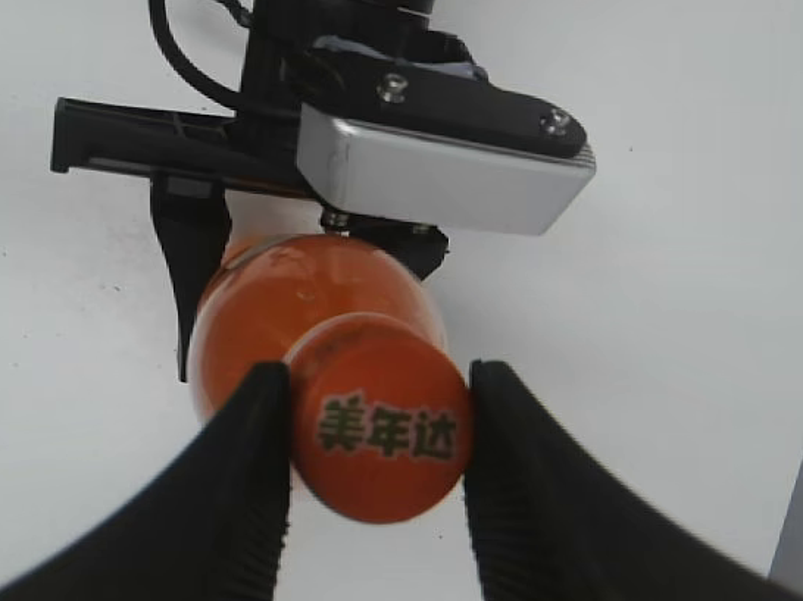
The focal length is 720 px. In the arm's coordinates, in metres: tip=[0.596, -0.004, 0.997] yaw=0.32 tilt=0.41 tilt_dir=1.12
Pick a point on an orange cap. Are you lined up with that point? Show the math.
Orange cap: pixel (378, 435)
Spot straight below the gripper: (381, 418)
Gap right in the image: about -0.006 m
Gap up in the image: about 0.004 m
Image right, in the arm's axes = (cos(yaw), sin(yaw)) = (cos(0.32), sin(0.32)) = (0.949, 0.315)
Image up, in the arm's axes = (-sin(yaw), cos(yaw)) = (-0.315, 0.949)
Move = gap right * image right + gap up * image up = -0.006 * (0.949, 0.315) + 0.004 * (-0.315, 0.949) = (-0.007, 0.002) m
New position = tip + move = (0.596, -0.004) + (-0.007, 0.002) = (0.589, -0.002) m
Distance to move = sqrt((-0.007)^2 + 0.002^2) = 0.007 m
Lined up (within 0.02 m)? 0.007 < 0.02, so yes
